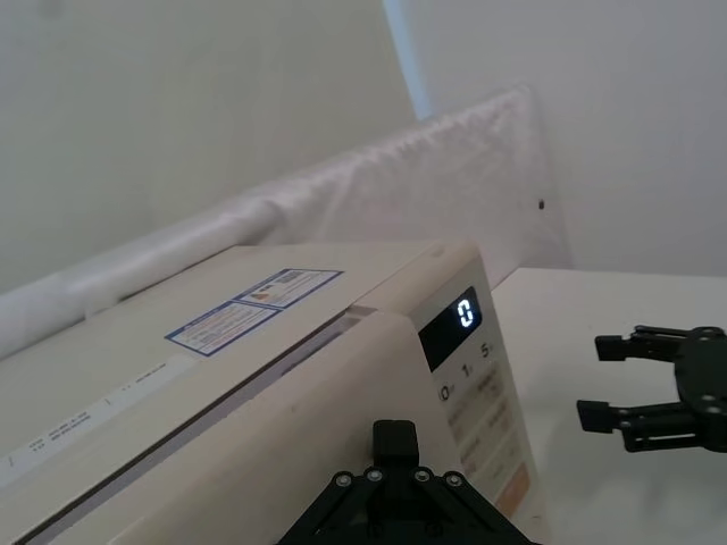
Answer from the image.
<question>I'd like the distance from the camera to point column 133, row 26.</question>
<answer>approximately 503 mm</answer>
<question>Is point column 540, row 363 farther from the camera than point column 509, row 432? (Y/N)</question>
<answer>Y</answer>
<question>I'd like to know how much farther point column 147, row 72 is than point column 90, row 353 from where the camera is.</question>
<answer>approximately 243 mm</answer>
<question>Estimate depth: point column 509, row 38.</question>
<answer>approximately 751 mm</answer>
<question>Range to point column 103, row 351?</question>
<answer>approximately 267 mm</answer>
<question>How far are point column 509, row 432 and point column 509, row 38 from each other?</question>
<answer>approximately 703 mm</answer>
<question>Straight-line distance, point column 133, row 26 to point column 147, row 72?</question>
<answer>approximately 49 mm</answer>
